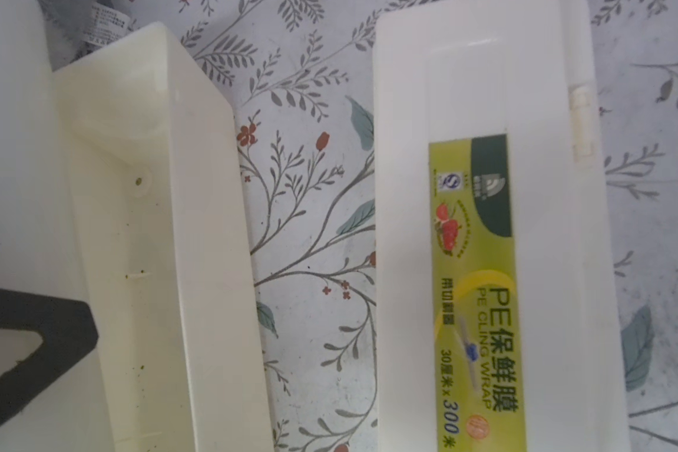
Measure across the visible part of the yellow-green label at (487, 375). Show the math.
Real size ≈ 3.0 cm
Edges: (436, 378), (521, 374)
Size in pixels = √((521 - 436)² + (378 - 374)²) = 85 px
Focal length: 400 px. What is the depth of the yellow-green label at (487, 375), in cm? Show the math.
Distance = focal length × real size / size in pixels = 400 × 3.0 / 85 = 14.1 cm
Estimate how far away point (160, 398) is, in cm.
22.3
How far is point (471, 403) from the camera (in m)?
0.15
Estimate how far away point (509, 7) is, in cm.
16.4
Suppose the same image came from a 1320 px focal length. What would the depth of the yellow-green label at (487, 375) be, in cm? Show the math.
Distance = focal length × real size / size in pixels = 1320 × 3.0 / 85 = 46.6 cm
